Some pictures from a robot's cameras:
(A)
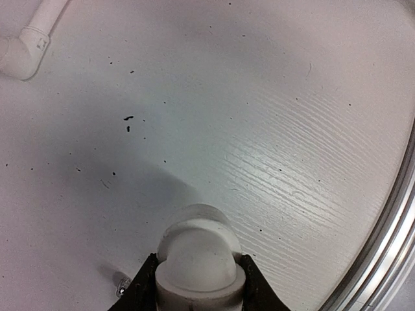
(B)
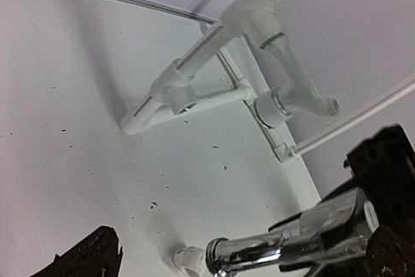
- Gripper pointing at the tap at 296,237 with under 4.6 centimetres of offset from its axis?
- Yes
